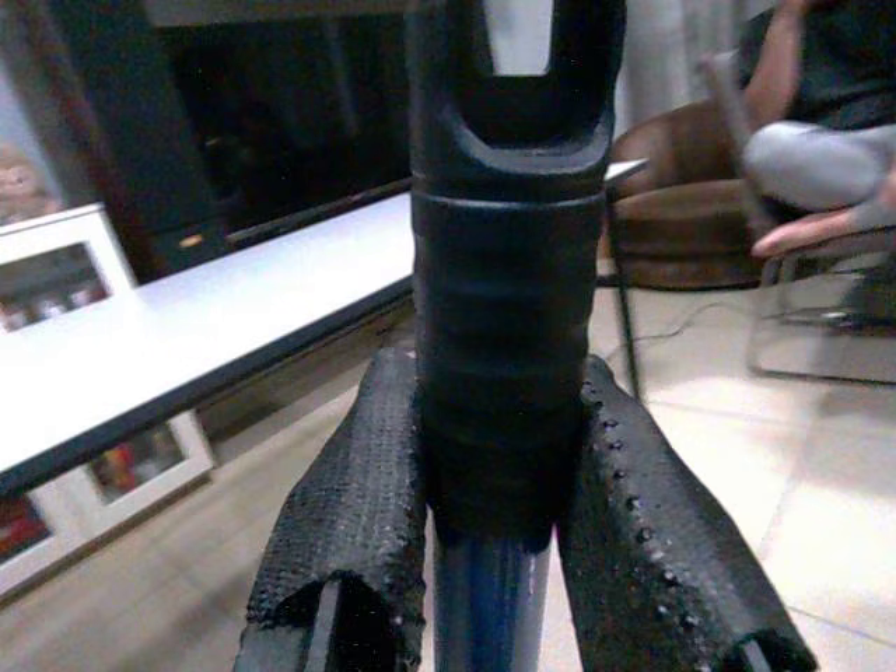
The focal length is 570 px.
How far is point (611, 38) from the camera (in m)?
0.061
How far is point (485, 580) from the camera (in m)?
0.087
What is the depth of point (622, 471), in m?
0.065
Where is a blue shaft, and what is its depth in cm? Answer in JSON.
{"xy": [490, 581], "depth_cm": 8.7}
